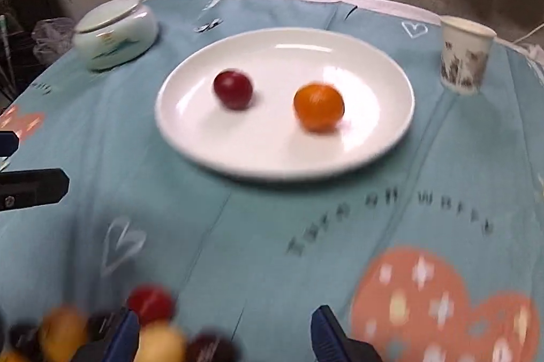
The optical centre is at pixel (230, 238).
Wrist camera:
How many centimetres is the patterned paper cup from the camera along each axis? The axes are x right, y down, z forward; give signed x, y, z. (25.6, -18.6, 24.9)
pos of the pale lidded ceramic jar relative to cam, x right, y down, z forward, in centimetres (-15.7, -28.1, 39.0)
